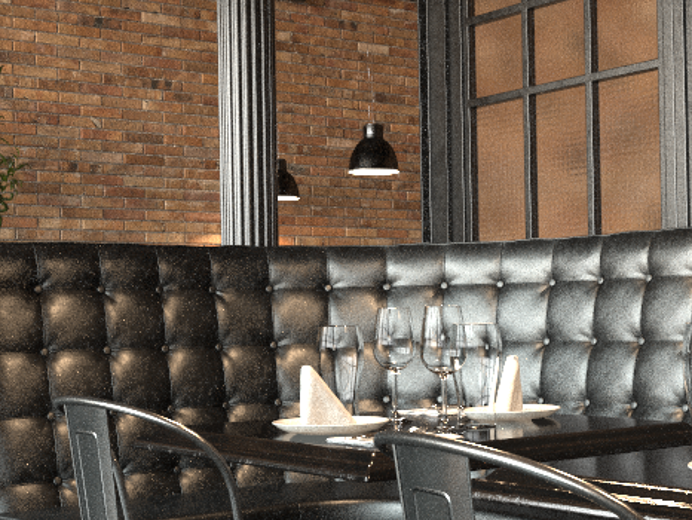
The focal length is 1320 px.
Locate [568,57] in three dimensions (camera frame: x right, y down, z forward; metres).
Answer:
(0.75, -0.69, 4.45)

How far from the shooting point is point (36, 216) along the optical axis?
8.34 m

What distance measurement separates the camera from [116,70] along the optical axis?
869cm

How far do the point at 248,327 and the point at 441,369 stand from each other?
60.5 inches

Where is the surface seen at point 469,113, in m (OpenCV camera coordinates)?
(0.46, -0.54, 4.86)

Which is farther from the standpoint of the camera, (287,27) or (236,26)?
(287,27)

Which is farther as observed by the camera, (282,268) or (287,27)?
(287,27)

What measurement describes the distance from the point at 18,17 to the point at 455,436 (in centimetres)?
662

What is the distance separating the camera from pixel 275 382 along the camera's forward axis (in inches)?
156

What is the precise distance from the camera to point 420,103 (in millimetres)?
5061

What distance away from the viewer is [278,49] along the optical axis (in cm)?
938

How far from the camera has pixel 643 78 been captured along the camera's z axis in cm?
417

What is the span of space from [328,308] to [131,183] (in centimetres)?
490

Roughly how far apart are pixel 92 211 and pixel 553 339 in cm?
528

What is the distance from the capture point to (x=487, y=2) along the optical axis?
189 inches

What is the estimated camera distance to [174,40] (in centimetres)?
893

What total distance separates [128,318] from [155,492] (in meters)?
0.49

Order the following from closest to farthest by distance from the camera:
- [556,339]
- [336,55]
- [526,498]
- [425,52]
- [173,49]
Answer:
[526,498] < [556,339] < [425,52] < [173,49] < [336,55]

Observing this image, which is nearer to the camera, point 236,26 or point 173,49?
point 236,26

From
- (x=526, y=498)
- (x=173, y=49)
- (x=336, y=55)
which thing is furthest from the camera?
(x=336, y=55)

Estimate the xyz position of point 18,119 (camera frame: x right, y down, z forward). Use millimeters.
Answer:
(-2002, -858, 8305)

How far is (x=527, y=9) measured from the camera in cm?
461

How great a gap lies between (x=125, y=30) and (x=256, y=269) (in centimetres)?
509
